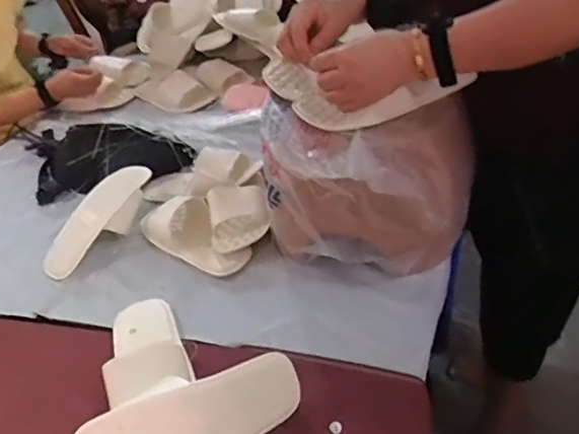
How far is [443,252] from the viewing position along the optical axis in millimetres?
767

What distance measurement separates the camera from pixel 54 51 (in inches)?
55.82

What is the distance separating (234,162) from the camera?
0.937m

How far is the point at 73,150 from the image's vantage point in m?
1.057

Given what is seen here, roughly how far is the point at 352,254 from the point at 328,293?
6.8 centimetres

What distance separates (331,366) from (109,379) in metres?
0.267

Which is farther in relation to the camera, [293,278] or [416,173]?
[293,278]

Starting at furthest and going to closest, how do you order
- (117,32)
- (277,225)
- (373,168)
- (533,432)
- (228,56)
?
(117,32) → (228,56) → (533,432) → (277,225) → (373,168)

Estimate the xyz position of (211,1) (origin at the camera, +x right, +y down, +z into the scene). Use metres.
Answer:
(-0.184, -0.509, 1.348)

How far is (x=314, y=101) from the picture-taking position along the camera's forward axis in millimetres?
733

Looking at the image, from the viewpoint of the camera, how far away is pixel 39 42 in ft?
4.637

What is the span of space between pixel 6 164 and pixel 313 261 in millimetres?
665

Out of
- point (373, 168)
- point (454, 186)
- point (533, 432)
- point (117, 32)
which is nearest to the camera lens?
point (373, 168)

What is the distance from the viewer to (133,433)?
58.6cm

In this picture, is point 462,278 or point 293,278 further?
point 462,278

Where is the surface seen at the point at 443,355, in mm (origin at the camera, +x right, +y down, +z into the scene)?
(375, 337, 1371)

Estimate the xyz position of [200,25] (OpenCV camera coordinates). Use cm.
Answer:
(-19.7, -42.2, 126.0)

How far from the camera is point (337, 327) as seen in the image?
2.448 feet

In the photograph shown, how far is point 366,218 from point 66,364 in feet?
1.477

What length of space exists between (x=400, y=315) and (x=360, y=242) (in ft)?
0.363

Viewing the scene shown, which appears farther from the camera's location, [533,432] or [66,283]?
[533,432]

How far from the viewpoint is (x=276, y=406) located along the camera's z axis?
646 mm

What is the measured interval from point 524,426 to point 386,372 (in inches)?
18.02
